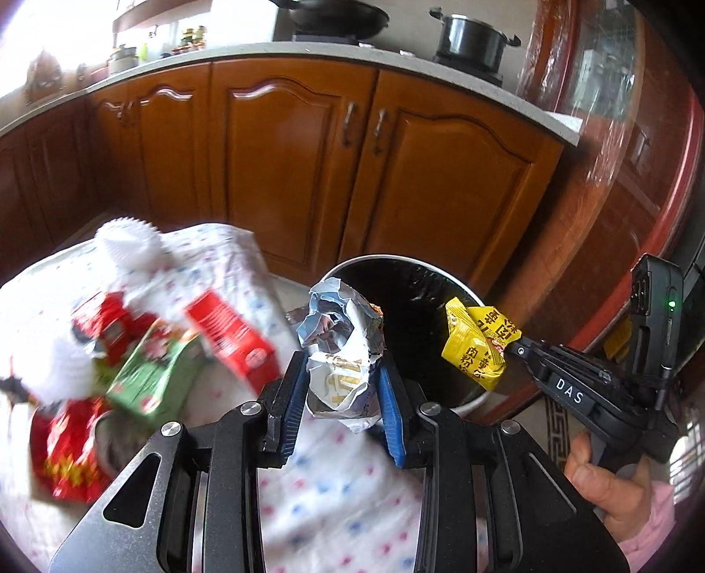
### the camera and the yellow packet at (x=476, y=347) less than 40 centimetres apart? True or false?
True

### the camera and the round bin at (x=478, y=398) less than 29 centimetres apart? True or false?
True

### the camera and the red box at (x=233, y=339) less than 10 centimetres apart? True or false?
False

### the camera and the dotted white cloth at (x=334, y=497) less than 10 centimetres apart? True or false?
False

